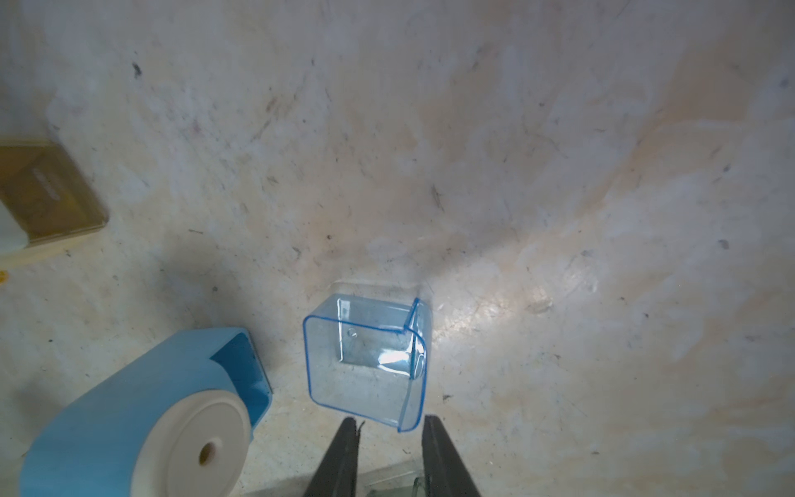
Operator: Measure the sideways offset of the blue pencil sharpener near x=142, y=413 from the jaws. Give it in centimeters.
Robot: 10.3 cm to the left.
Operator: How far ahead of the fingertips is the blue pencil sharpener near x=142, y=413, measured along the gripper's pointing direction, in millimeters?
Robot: 11 mm.
